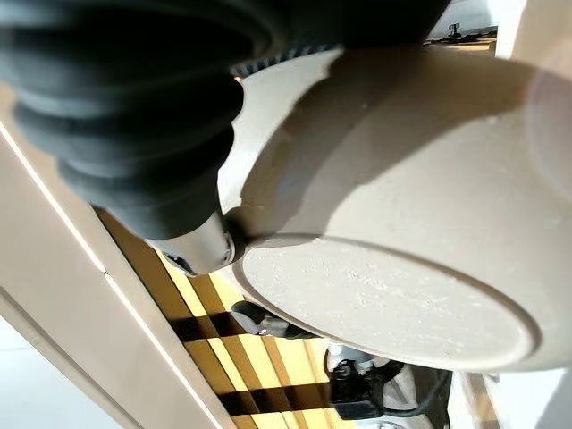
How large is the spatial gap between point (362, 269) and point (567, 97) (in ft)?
0.23

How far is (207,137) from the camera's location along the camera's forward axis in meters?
0.07

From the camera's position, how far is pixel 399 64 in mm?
72

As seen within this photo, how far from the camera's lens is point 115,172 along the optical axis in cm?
6.3

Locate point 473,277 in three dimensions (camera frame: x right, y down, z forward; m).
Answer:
(0.063, 0.016, 0.089)

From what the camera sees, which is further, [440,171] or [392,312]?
[392,312]

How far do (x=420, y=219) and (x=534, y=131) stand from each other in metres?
0.03

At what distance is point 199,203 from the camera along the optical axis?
81 mm

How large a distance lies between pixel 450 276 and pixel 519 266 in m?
0.02

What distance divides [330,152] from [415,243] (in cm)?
3.9

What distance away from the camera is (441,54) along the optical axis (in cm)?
7.1

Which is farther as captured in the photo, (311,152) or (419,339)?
(419,339)

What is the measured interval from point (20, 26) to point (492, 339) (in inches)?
6.37

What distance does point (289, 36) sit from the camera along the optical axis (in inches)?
2.54

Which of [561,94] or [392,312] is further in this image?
[392,312]

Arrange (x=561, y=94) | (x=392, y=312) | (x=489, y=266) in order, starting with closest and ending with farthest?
(x=561, y=94), (x=489, y=266), (x=392, y=312)

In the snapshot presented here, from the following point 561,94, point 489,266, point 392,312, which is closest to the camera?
point 561,94

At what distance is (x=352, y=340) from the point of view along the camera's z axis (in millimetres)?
176

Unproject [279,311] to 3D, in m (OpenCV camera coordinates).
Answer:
(0.004, 0.053, 0.177)

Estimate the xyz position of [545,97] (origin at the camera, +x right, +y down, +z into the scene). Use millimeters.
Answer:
(61, -29, 62)

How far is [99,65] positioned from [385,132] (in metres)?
0.07

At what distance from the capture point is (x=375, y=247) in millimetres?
94

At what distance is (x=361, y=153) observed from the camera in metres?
0.08
